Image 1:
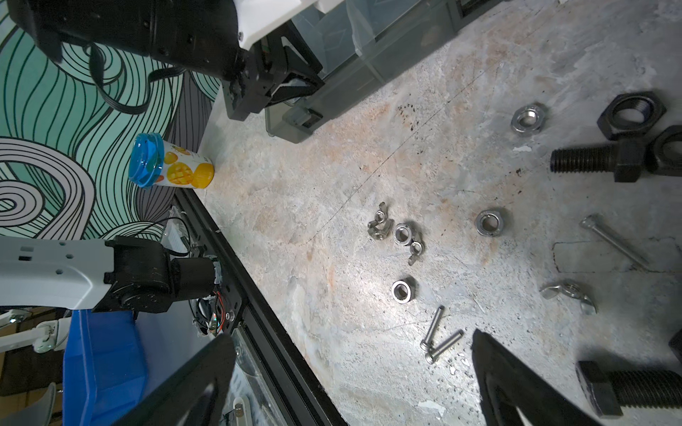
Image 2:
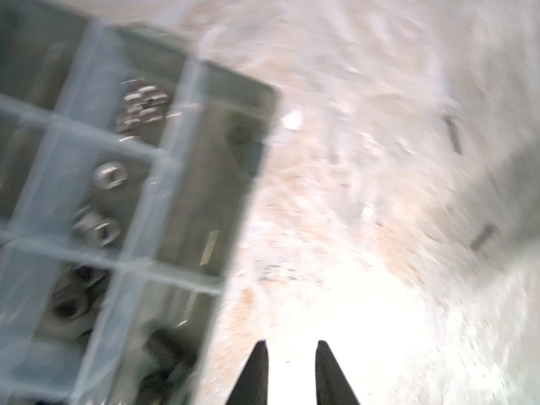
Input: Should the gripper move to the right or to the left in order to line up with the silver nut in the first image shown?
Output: Right
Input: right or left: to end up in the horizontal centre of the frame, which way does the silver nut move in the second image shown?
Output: Right
